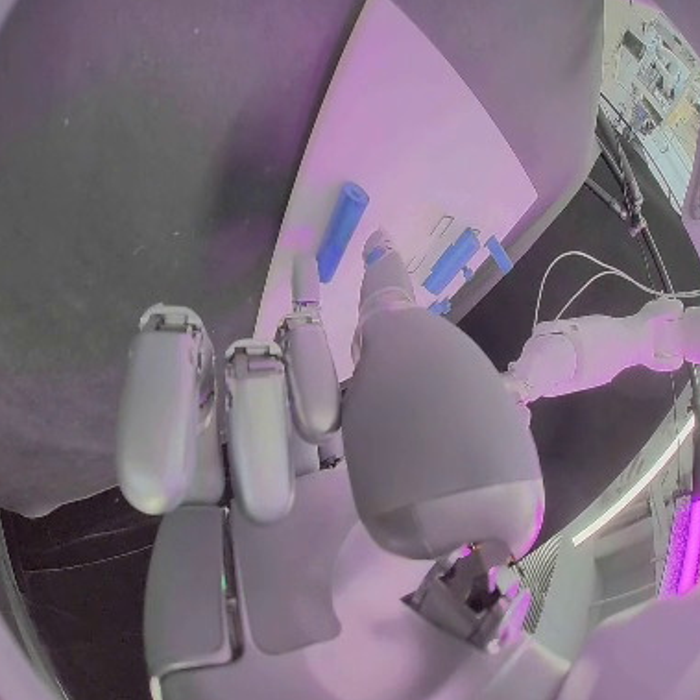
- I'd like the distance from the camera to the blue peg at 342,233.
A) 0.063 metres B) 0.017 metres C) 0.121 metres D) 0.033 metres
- C)
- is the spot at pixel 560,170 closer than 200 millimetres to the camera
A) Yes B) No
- B)
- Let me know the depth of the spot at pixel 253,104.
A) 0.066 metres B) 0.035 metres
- A)
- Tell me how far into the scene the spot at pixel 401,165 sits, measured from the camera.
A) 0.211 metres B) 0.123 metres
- B)
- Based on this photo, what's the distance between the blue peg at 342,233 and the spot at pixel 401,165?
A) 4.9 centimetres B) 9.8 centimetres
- A)
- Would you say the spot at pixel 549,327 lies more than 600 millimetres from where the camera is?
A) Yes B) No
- B)
